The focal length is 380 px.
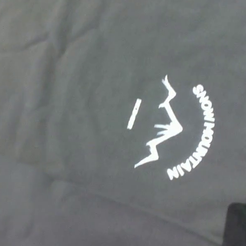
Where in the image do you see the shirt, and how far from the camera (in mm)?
(50, 100), 338 mm

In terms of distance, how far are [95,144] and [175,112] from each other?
76 mm

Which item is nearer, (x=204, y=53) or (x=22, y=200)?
(x=22, y=200)

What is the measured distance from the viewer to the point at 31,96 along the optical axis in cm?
33.9

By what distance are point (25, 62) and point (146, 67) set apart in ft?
0.368

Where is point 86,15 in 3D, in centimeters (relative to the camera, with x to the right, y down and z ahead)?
(-3.5, -10.3, 36.3)

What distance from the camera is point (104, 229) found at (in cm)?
30.5

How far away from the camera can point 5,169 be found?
1.046 feet

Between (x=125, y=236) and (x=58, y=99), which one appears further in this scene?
(x=58, y=99)

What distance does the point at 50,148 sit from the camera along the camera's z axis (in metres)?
0.324

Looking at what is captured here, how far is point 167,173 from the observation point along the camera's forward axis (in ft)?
1.040

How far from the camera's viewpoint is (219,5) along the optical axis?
0.365 m

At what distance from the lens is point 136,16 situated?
36.3 centimetres

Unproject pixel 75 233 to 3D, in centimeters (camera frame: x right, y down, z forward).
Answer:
(-3.8, 9.0, 30.4)

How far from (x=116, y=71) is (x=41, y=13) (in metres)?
0.095

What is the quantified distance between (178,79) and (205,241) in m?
0.141

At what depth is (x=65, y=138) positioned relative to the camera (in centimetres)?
32.7
